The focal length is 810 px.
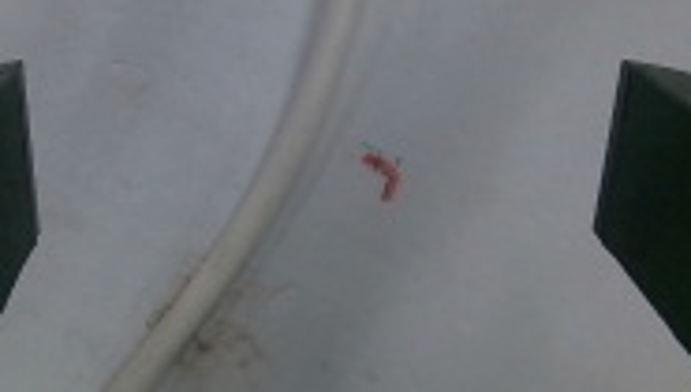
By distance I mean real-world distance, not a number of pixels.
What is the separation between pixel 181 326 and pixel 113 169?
0.038 m

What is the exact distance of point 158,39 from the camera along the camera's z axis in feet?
0.591

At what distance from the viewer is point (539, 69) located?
18.4cm

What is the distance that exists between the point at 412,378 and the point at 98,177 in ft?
0.274

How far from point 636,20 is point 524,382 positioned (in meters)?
0.083

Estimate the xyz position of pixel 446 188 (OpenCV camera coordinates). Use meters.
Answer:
(0.022, -0.002, 0.185)

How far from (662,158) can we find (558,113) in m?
0.083

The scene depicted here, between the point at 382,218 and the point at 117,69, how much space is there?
0.069 meters

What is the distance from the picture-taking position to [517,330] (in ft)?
0.616

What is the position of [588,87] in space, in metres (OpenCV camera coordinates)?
(0.053, -0.024, 0.185)

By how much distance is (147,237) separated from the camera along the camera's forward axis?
0.600ft

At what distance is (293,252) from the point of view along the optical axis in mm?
184

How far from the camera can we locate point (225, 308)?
0.606ft

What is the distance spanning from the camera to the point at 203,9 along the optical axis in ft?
0.590

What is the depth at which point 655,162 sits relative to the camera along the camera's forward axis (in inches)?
4.16

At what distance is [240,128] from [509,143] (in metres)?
0.060

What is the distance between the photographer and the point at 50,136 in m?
0.181

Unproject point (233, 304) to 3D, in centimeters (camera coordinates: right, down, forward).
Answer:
(-2.6, 2.4, 18.5)
